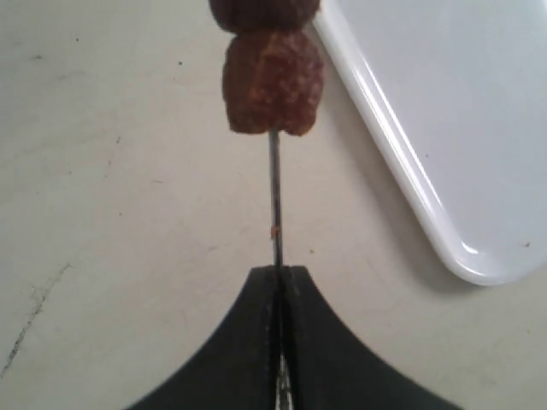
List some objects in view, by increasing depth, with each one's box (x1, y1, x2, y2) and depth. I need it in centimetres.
brown meat chunk: [223, 31, 324, 136]; 9.5 cm
white plastic tray: [315, 0, 547, 285]; 23.4 cm

